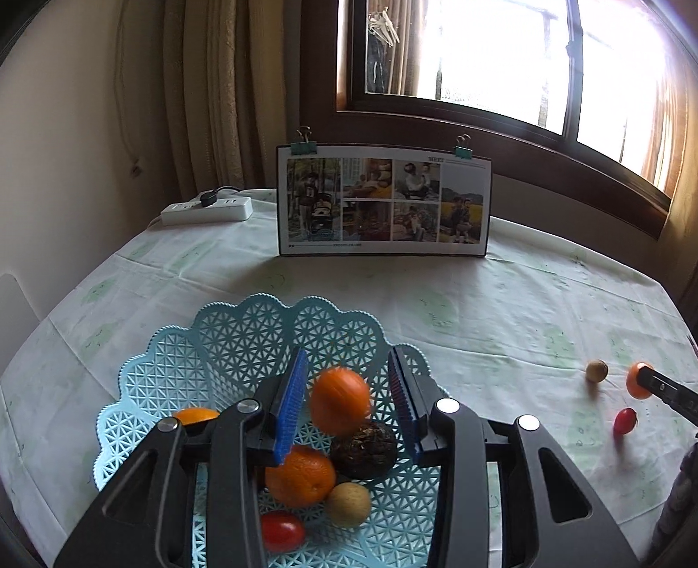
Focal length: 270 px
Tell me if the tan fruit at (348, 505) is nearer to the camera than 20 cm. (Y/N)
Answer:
Y
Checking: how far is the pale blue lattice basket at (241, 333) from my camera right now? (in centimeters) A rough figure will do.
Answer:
20
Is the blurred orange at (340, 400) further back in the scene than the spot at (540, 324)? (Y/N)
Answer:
N
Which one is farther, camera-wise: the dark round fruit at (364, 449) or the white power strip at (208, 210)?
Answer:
white power strip
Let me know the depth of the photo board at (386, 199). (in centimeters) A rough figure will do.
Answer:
34
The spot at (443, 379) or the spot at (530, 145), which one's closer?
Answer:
spot at (443, 379)
